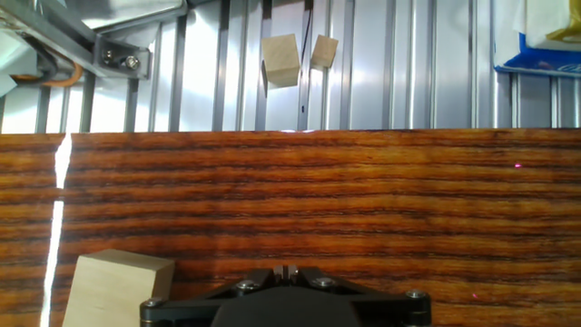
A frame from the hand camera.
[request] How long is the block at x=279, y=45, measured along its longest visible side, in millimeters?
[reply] Roughly 46 mm at its longest.
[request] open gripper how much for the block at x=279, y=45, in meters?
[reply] That'd be about 0.031 m.
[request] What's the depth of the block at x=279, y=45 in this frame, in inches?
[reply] That's 14.3 in.
